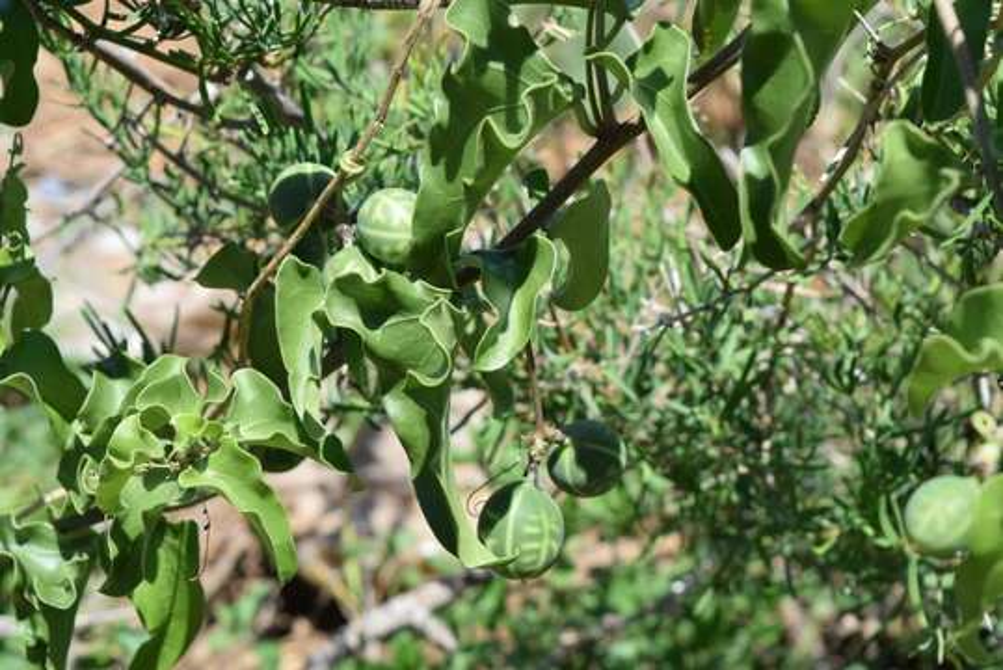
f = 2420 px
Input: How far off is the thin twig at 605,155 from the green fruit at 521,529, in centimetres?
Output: Estimated: 10.6cm.
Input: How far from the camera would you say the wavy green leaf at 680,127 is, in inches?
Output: Around 23.3in.
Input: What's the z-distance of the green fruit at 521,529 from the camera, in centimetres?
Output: 67.0cm.
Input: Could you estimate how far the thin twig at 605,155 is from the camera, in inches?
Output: It's 25.6in away.
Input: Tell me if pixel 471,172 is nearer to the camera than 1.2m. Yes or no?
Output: yes
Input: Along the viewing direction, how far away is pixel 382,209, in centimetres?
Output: Maybe 64.0cm.
